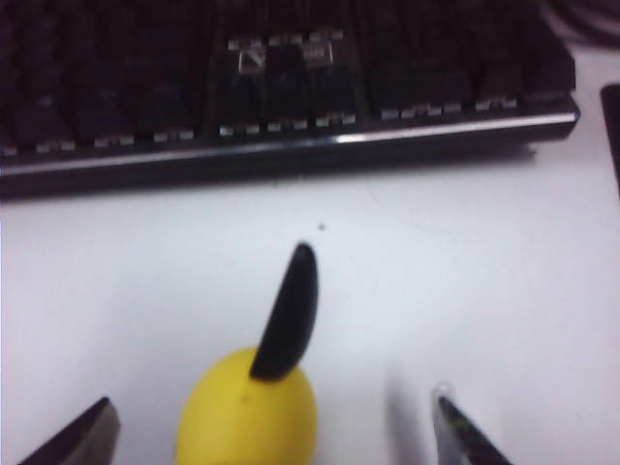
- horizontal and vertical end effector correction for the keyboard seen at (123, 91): left: 7 cm, then up: 4 cm
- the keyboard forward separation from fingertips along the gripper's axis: 11 cm
